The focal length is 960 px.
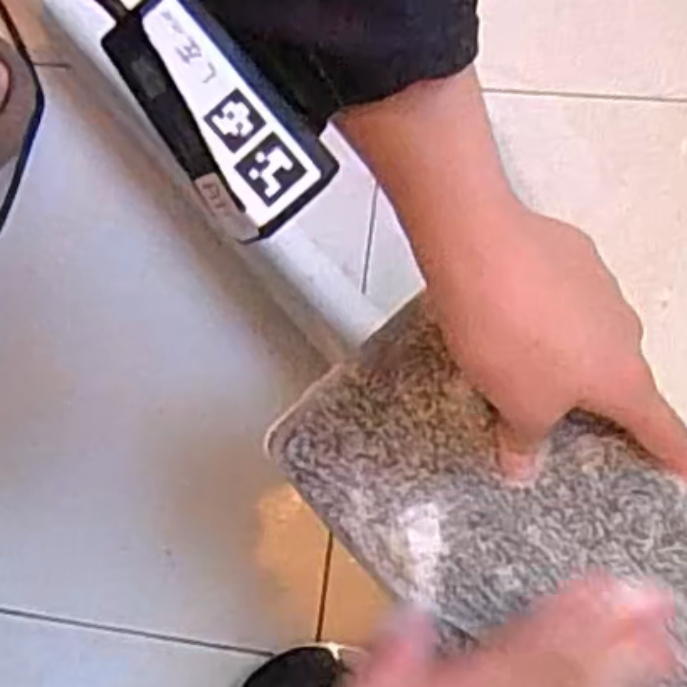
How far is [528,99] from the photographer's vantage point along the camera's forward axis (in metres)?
0.53

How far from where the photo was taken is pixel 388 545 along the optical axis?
1.266 ft

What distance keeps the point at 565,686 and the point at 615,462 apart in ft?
0.28

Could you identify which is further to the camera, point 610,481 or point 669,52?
point 669,52

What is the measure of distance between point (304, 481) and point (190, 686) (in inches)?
6.26

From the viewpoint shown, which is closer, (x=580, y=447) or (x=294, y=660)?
(x=580, y=447)

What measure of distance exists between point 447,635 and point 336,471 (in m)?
0.08

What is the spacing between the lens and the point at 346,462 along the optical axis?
1.262ft

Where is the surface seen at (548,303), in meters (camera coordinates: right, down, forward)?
(0.067, -0.014, 0.315)

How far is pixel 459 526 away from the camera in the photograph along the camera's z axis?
0.39 metres

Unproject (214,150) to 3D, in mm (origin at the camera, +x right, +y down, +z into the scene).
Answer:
(-35, -52, 255)

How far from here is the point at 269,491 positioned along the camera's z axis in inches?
19.59

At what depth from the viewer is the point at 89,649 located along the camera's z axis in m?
0.49

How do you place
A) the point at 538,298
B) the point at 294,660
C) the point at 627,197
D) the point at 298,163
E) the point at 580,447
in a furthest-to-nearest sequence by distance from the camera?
the point at 627,197
the point at 294,660
the point at 580,447
the point at 538,298
the point at 298,163

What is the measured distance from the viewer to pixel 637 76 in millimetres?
530

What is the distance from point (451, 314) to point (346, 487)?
4.17 inches

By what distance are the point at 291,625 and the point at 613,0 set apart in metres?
0.39

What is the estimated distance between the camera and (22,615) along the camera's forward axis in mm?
496

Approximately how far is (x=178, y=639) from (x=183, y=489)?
0.240 feet

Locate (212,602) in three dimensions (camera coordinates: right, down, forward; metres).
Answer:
(-0.065, 0.128, 0.487)

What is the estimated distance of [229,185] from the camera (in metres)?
0.26

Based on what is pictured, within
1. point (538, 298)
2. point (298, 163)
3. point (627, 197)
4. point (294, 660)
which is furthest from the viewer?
point (627, 197)
